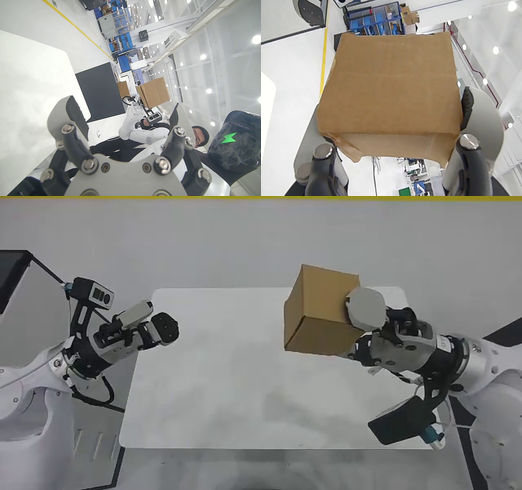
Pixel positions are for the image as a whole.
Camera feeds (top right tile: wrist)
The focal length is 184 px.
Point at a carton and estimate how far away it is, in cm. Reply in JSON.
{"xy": [388, 86], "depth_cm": 10.9}
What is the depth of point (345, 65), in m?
0.117
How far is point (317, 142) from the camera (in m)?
0.097
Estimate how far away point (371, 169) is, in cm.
413.1
